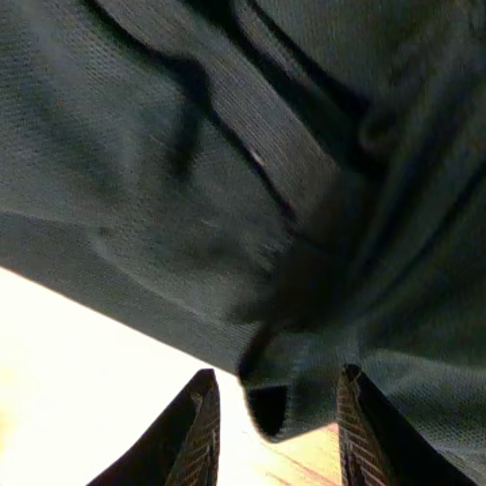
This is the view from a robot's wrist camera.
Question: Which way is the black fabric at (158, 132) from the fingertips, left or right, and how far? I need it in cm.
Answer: 2 left

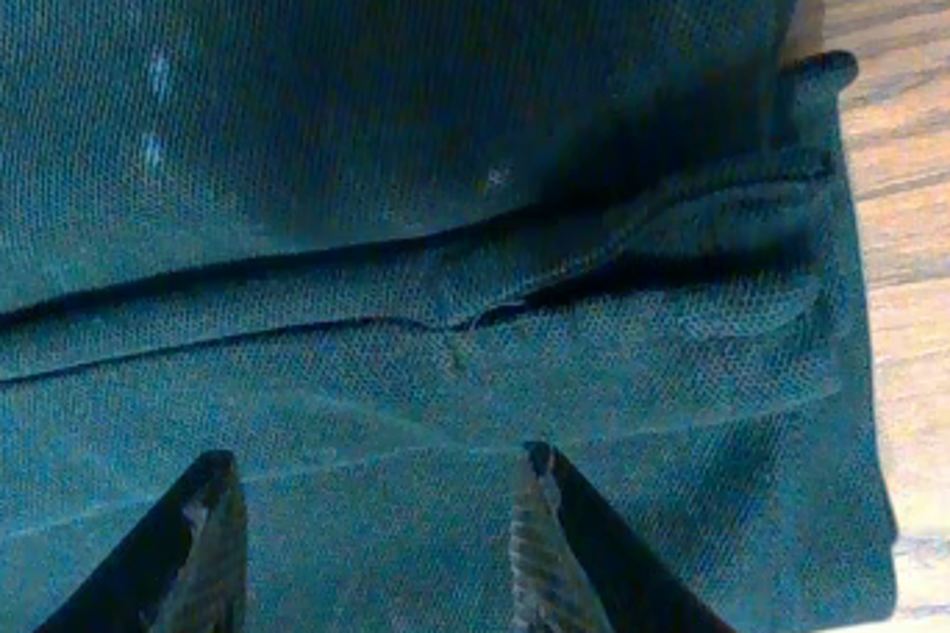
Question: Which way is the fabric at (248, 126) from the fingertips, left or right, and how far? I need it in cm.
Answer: 2 left

